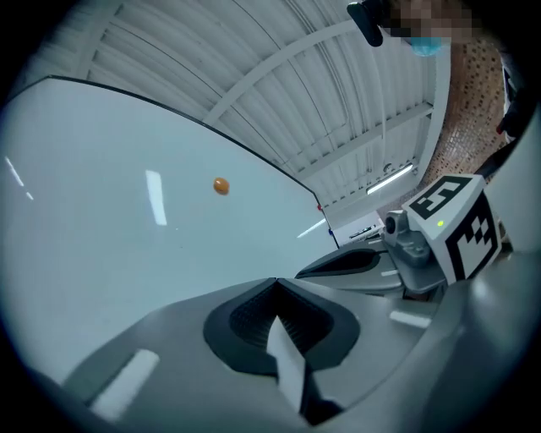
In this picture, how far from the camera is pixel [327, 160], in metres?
around 1.827 m

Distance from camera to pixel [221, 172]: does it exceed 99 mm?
yes

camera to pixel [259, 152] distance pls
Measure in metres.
around 1.639 m

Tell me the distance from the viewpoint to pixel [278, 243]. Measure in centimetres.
around 25.2 cm

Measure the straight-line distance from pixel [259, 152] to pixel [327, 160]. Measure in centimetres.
around 104.9 cm

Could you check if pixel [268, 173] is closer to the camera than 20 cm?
no

